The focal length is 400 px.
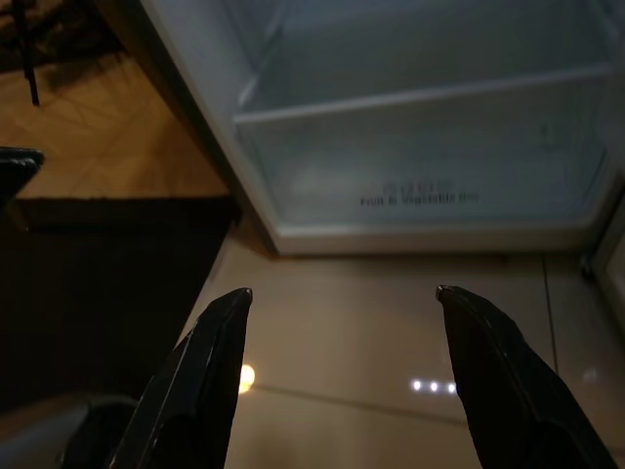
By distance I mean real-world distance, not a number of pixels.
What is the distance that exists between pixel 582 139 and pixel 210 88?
45.5cm

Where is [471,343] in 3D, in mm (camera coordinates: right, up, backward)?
(35, -26, -88)

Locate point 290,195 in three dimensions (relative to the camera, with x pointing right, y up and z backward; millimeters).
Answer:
(-37, 51, -641)

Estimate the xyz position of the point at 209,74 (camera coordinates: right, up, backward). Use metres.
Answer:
(-0.132, 0.193, -0.502)

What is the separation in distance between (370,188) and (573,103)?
0.877ft

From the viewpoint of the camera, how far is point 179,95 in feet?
1.59

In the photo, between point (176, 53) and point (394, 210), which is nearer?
point (176, 53)

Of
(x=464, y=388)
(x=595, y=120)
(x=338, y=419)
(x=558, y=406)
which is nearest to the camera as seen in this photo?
(x=558, y=406)

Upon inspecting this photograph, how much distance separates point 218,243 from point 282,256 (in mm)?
151

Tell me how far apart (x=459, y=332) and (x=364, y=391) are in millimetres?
516

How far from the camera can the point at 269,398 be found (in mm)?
595

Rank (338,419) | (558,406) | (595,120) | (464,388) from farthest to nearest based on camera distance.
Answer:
1. (338,419)
2. (595,120)
3. (464,388)
4. (558,406)

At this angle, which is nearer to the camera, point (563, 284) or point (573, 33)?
point (573, 33)

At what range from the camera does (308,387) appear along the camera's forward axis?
23.26 inches

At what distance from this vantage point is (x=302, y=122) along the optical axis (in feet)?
1.67

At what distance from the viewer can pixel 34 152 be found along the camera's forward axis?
209 millimetres

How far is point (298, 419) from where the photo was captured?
0.56 meters

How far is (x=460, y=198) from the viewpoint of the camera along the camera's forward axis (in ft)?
1.89

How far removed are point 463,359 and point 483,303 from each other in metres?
0.01

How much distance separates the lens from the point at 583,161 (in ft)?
1.62

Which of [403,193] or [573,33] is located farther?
[403,193]

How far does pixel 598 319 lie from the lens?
54.0cm

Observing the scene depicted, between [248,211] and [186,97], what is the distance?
22.1 cm
